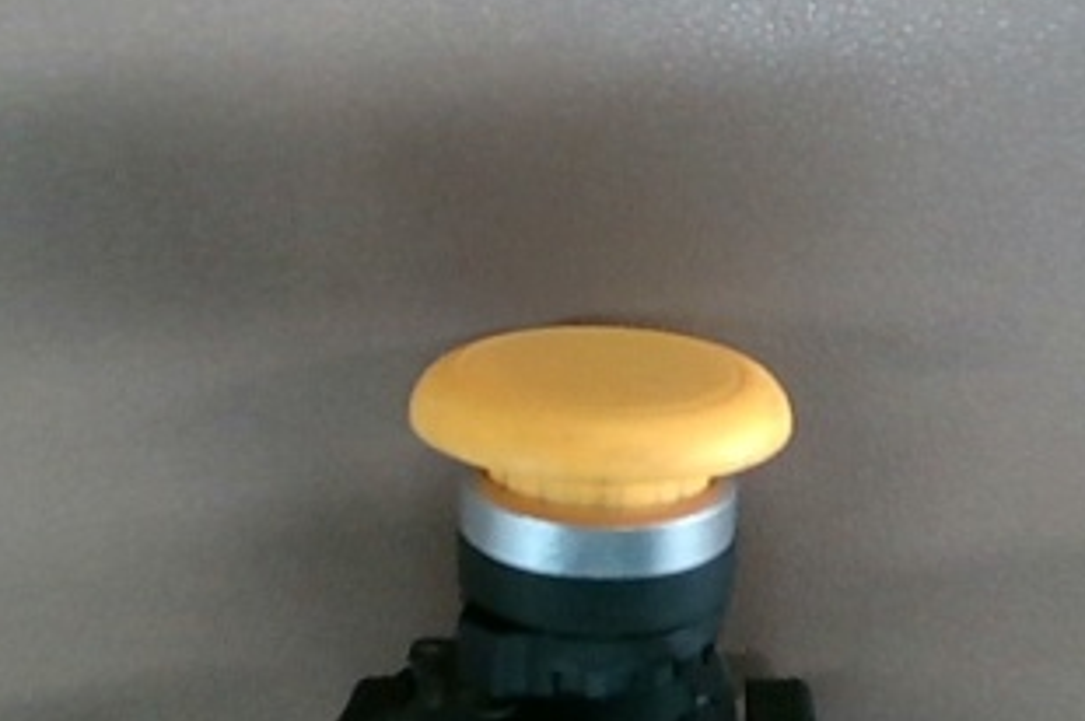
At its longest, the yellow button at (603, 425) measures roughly 4.0 cm.
